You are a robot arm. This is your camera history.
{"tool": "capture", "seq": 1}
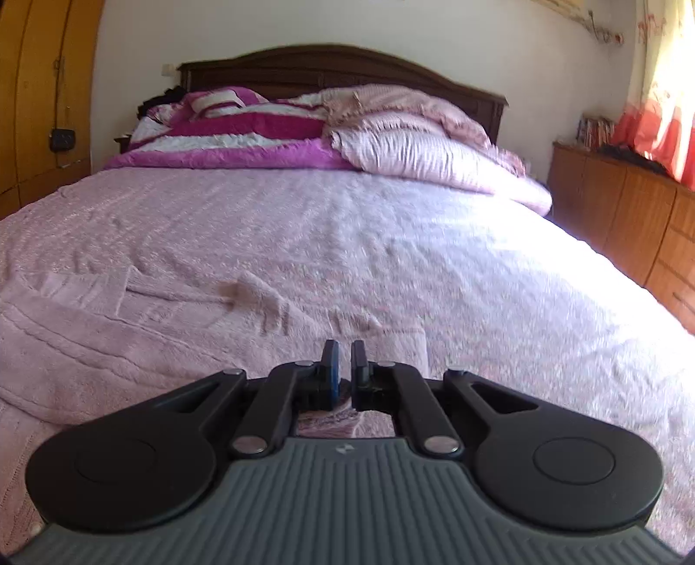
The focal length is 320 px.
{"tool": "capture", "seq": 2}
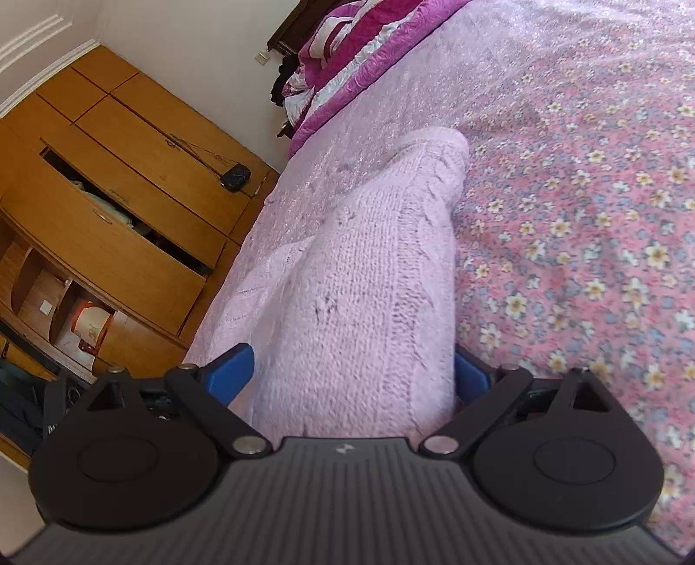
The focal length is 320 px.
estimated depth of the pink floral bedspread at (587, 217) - 112 mm
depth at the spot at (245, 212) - 2351 mm
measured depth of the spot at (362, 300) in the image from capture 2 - 109 mm
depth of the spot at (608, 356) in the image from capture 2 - 81 mm
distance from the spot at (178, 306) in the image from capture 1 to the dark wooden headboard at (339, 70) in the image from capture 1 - 1865 mm
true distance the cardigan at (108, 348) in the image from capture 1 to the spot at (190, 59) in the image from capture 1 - 2242 mm
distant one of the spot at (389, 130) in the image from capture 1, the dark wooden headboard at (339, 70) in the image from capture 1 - the dark wooden headboard at (339, 70) in the image from capture 1
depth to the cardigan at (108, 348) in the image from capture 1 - 203 mm
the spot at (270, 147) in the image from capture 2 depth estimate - 2471 mm
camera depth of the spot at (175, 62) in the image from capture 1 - 1652 mm
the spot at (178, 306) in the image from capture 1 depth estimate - 289 mm
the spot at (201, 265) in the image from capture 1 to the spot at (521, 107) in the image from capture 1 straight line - 2234 mm
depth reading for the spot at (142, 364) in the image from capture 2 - 1662 mm
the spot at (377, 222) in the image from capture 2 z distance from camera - 131 mm
